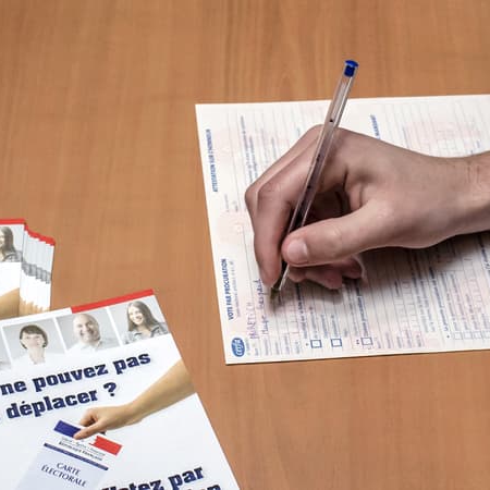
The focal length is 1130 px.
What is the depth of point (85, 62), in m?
0.718
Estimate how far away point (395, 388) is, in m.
0.607
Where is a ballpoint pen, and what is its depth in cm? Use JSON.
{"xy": [317, 164], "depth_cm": 60.5}
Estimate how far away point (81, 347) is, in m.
0.620
